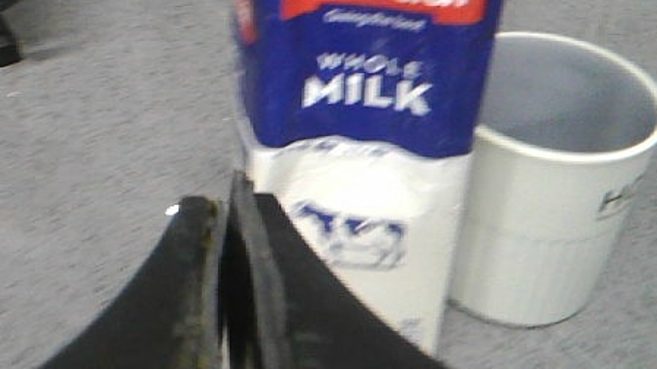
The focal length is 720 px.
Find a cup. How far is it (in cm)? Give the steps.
Position in the image: (575, 119)
Endpoints: (528, 325), (591, 44)
Apparent size = √((591 − 528)² + (325 − 44)²) = 288 px
True size ≈ 11.8 cm
Distance from the camera = focal length × true size / apparent size = 720 × 11.8 / 288 = 29.5 cm
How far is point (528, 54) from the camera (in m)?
0.305
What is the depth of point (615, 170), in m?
0.251
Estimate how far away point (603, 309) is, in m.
0.306
